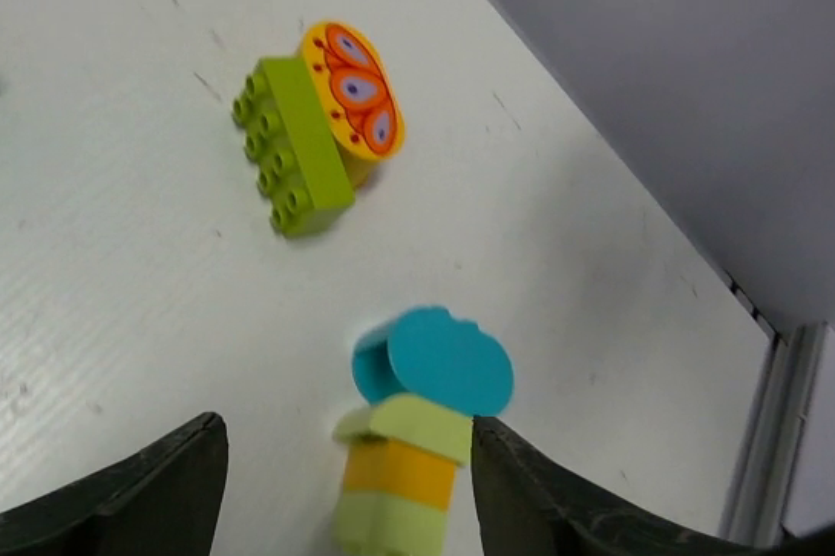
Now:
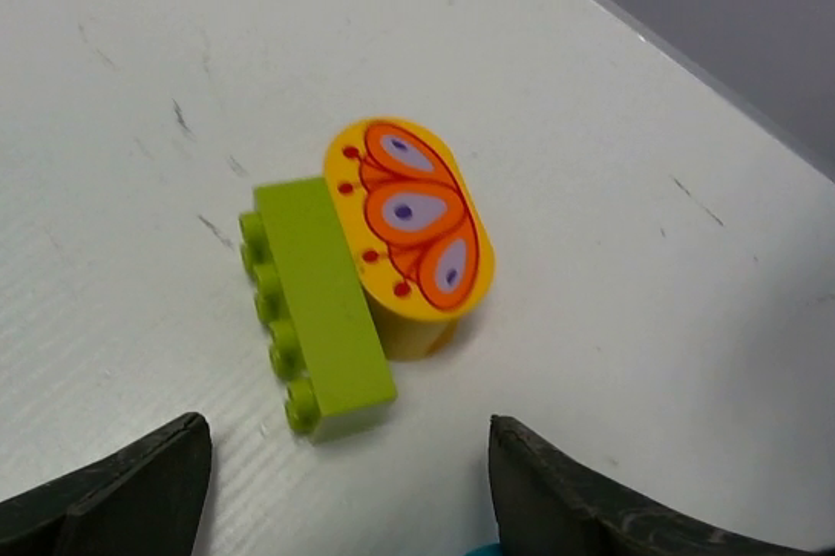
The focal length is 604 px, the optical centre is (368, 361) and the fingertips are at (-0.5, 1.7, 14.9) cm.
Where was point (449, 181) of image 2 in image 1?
[377, 73]
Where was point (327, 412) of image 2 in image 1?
[317, 207]
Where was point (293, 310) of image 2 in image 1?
[293, 142]
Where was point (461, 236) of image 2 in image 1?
[386, 110]
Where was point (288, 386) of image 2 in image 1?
[271, 200]
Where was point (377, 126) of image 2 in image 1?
[333, 27]
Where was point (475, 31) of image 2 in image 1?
out of view
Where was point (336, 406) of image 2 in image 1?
[322, 204]
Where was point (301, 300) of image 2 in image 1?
[297, 138]
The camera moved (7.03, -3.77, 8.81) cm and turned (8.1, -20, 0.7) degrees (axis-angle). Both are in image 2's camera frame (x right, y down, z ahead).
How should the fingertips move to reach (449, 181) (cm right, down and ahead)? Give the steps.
Match in image 1: (377, 73)
Lens distortion: small
Corrected for the turn = (377, 73) rotated by (-8.1, 20, -0.7) degrees = (588, 156)
Disparity in x = 588 - 449 = 139 px
Pixels from centre = 588 - 368 = 220 px
Depth = (focal length * move right - pixels from centre * move ahead) / disparity = (604 * 7.03 - 220 * 8.81) / 139 = (4246.12 - 1938.2) / 139 = 2307.92 / 139 = 16.6 cm
Right of the camera = (x - centre x) * depth / focal length = (449 - 368) * 16.6 / 604 = 2.2 cm
Down from the camera = (y - centre y) * depth / focal length = (181 - 361) * 16.6 / 604 = -4.9 cm
Offset = (right, down, depth) - fingertips = (2.2, -4.9, 16.6) - (-0.5, 1.7, 14.9) = (2.7, -6.6, 1.7) cm
Between the fingers? no
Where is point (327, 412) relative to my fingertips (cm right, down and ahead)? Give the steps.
Match in image 1: (317, 207)
Lens distortion: small
Corrected for the turn = (317, 207) rotated by (-8.1, 20, -0.7) degrees = (529, 292)
Disparity in x = 529 - 327 = 202 px
Pixels from centre = 529 - 368 = 161 px
Depth = (focal length * move right - pixels from centre * move ahead) / disparity = (604 * 7.03 - 161 * 8.81) / 202 = (4246.12 - 1418.41) / 202 = 2827.71 / 202 = 14.0 cm
Right of the camera = (x - centre x) * depth / focal length = (327 - 368) * 14.0 / 604 = -1.0 cm
Down from the camera = (y - centre y) * depth / focal length = (412 - 361) * 14.0 / 604 = 1.2 cm
Offset = (right, down, depth) - fingertips = (-1.0, 1.2, 14.0) - (-0.5, 1.7, 14.9) = (-0.5, -0.5, -0.9) cm
Between the fingers? maybe
